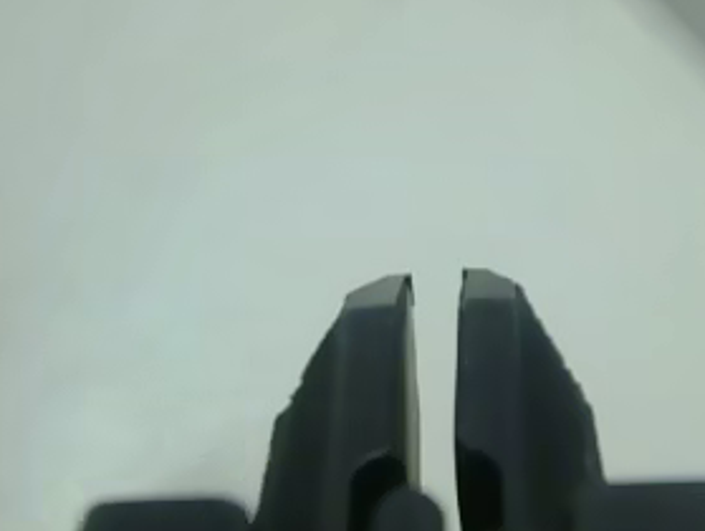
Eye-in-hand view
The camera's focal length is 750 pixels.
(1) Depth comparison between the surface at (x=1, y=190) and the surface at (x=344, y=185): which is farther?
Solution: the surface at (x=344, y=185)
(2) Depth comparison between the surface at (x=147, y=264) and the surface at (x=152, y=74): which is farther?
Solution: the surface at (x=152, y=74)
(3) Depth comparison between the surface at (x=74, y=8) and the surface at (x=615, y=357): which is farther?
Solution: the surface at (x=615, y=357)
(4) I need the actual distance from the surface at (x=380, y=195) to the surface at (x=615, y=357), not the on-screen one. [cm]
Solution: around 9.3 cm
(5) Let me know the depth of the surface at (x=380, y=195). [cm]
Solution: around 20.9 cm
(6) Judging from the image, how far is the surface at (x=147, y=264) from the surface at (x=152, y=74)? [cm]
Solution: around 5.4 cm
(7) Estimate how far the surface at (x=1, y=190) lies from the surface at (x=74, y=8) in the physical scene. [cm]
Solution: around 5.7 cm
